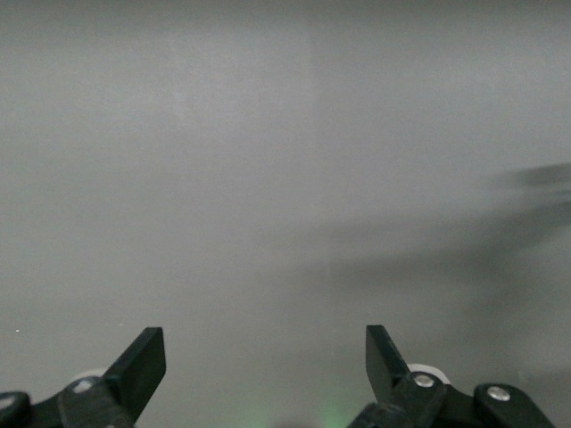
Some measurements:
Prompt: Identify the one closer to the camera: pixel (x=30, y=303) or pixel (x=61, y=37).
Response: pixel (x=61, y=37)

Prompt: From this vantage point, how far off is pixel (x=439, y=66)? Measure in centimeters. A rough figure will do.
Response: 54 cm

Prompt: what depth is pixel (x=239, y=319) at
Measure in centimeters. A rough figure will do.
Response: 63 cm

